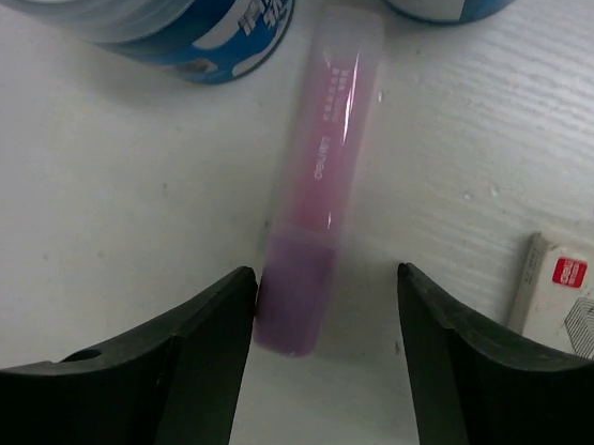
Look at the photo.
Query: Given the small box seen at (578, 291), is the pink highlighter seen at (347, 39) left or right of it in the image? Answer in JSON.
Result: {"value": "left"}
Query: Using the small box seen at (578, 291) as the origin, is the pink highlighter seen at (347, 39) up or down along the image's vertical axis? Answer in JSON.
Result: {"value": "up"}
